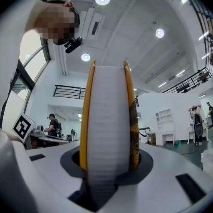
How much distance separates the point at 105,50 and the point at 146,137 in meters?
5.782

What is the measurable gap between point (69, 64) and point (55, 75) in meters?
1.471

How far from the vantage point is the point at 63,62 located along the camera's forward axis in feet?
8.748

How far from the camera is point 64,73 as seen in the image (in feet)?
11.220

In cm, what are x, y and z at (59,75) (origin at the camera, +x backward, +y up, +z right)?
(-325.3, 196.3, -298.2)

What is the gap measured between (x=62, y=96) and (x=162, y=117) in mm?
5613

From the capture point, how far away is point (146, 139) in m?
2.813

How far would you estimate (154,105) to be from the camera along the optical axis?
11.062ft

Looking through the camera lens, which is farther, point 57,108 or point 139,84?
point 139,84

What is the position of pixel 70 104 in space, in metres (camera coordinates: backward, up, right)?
(-2.963, 0.096, -1.803)

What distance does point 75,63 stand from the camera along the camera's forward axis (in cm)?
377.9

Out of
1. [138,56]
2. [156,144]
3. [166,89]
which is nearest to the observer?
[156,144]

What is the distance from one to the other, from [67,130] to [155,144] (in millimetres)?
7904

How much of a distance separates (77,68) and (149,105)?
5508mm

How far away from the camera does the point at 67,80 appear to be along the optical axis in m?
3.481

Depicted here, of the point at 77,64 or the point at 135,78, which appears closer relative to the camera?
the point at 77,64

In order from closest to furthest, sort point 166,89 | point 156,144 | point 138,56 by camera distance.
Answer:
point 156,144
point 138,56
point 166,89

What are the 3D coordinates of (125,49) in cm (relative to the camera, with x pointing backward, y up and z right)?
(-314.0, 371.3, 116.2)

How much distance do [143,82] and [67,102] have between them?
7337 millimetres

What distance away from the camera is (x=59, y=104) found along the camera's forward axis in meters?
2.753

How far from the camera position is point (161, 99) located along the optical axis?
9.640ft

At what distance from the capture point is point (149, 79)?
18.684 feet
